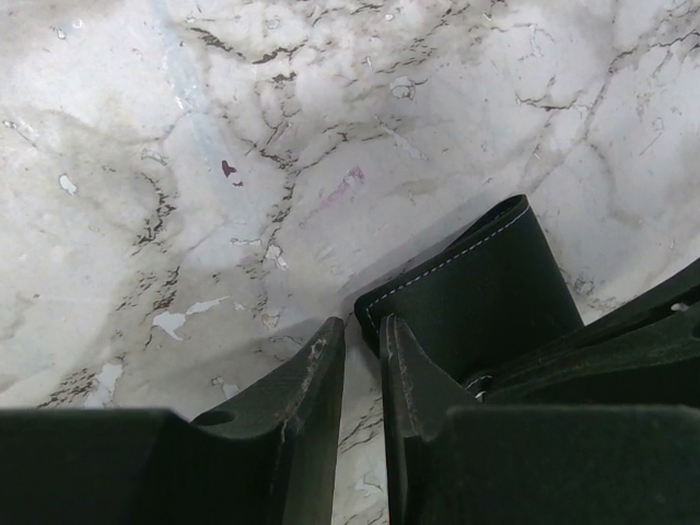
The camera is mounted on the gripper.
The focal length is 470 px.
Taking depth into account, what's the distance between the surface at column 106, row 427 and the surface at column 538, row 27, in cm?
18.8

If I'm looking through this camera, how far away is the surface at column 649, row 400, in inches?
4.5

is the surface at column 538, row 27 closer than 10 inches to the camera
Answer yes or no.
Yes

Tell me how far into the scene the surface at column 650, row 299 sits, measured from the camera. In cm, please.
12.1

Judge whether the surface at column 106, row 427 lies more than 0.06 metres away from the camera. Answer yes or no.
No

